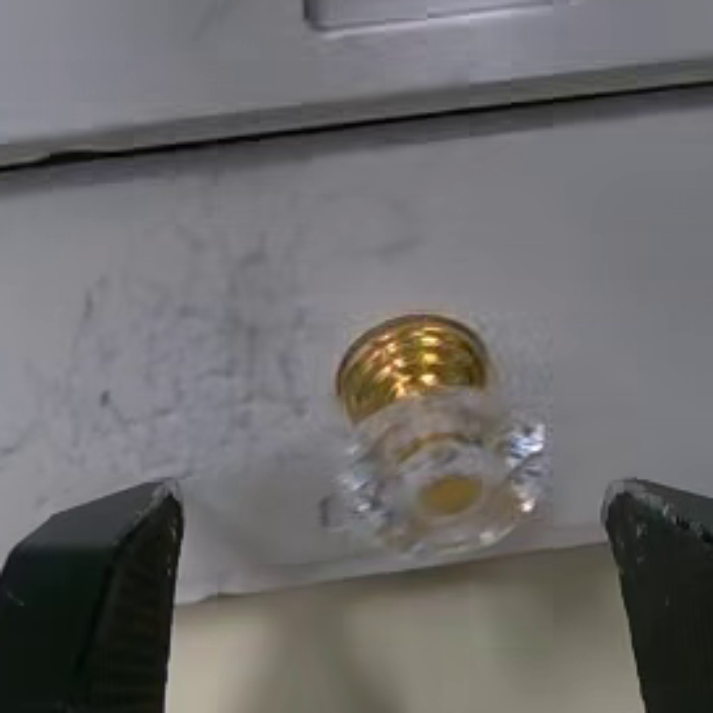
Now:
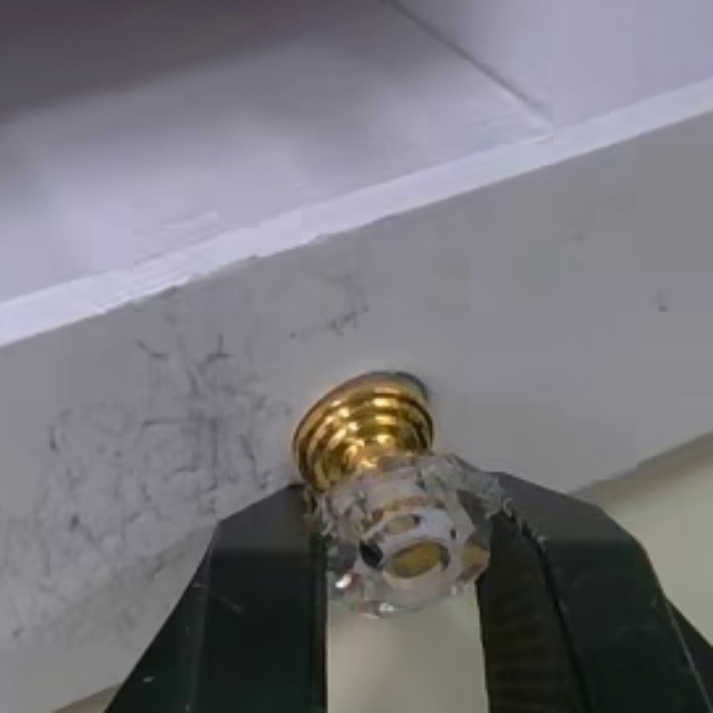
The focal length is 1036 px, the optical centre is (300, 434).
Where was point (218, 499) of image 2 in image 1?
moved
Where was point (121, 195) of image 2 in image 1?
hidden
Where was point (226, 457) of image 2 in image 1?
moved
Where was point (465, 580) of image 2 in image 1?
on the gripper
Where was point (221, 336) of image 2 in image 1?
moved
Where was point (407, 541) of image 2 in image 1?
moved
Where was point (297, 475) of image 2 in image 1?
moved
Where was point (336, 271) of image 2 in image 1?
moved
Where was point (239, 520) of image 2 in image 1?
on the gripper
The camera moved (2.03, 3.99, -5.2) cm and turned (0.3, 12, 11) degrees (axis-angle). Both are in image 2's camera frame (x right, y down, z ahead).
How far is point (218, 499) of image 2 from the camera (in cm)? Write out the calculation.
Same point in image 1: it moved, so can't triangulate
Estimated depth: about 9.6 cm
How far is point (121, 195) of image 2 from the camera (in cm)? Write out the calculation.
Same point in image 1: hidden, so can't triangulate
Estimated depth: about 15.8 cm
